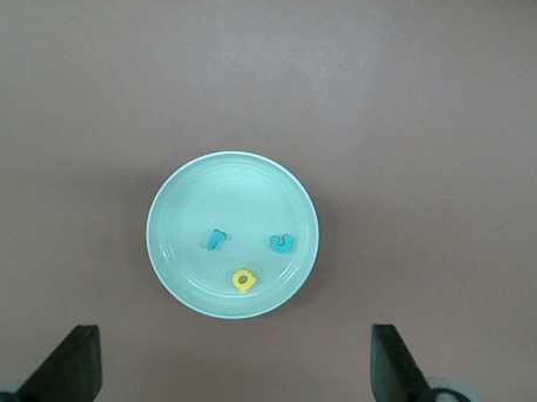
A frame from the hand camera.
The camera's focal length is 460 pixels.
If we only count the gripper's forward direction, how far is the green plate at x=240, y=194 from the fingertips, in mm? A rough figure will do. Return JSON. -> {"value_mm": 378}
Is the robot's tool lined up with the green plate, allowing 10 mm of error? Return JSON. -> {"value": false}
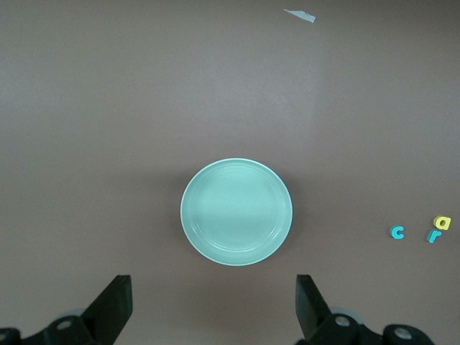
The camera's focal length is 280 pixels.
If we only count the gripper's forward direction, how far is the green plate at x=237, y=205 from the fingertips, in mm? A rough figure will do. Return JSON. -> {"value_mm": 345}
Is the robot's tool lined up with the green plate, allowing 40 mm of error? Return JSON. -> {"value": true}
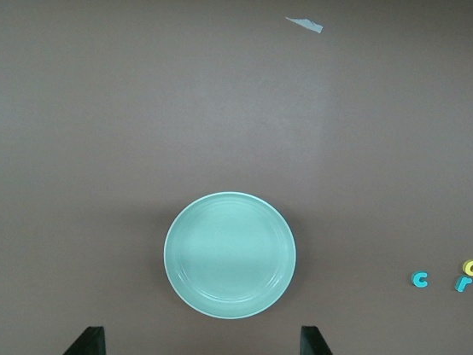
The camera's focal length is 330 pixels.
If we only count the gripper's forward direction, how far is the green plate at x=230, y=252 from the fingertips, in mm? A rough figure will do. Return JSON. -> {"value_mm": 348}
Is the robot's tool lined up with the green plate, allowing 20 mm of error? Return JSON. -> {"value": false}
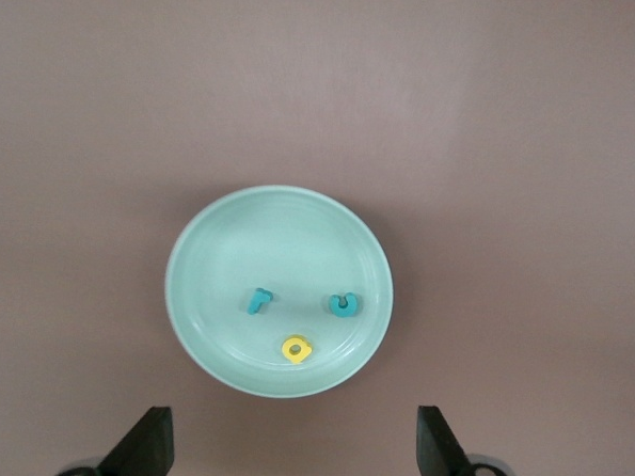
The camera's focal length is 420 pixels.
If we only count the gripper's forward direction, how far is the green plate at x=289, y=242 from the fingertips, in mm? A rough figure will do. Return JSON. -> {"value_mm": 210}
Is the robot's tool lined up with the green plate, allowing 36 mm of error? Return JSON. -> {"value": false}
